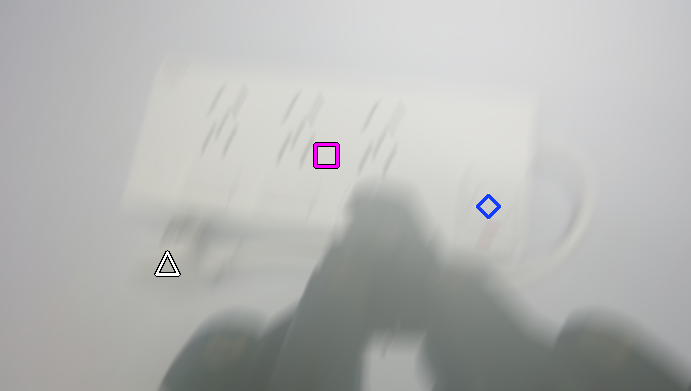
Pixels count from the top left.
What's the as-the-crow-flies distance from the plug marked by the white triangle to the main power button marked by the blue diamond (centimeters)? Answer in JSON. {"answer_cm": 16.0}
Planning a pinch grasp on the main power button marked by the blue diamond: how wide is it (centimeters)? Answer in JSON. {"answer_cm": 1.8}
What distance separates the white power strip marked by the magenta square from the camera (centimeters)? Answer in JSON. {"answer_cm": 18.7}
